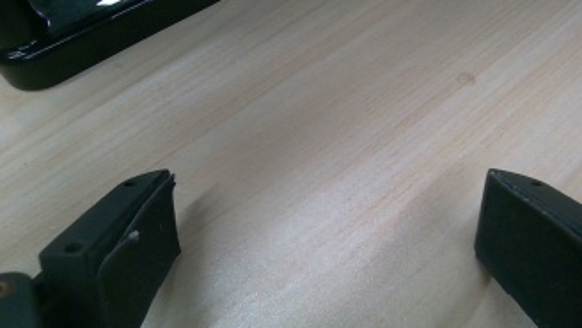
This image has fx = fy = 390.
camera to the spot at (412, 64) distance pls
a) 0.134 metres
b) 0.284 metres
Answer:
a
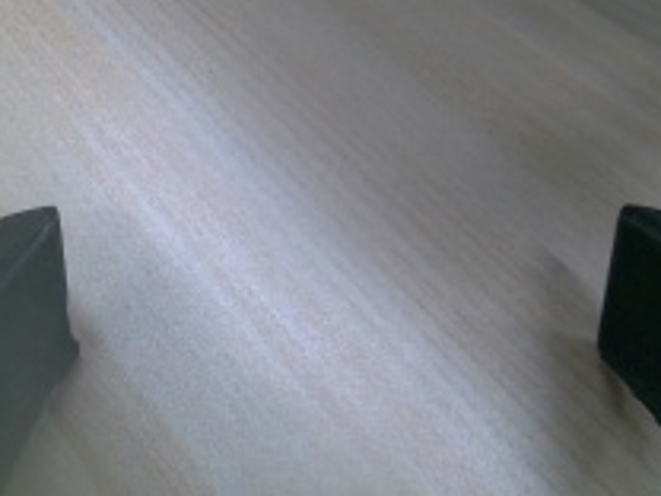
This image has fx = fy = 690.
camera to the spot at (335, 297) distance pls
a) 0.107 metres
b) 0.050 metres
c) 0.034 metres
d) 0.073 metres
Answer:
a
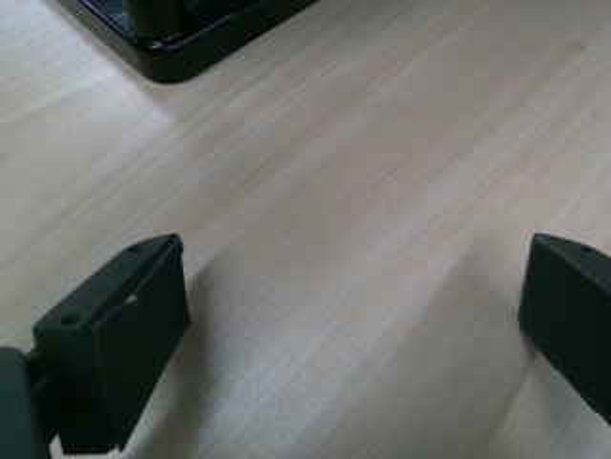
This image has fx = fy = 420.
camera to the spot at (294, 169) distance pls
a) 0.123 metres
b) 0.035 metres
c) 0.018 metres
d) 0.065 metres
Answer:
a
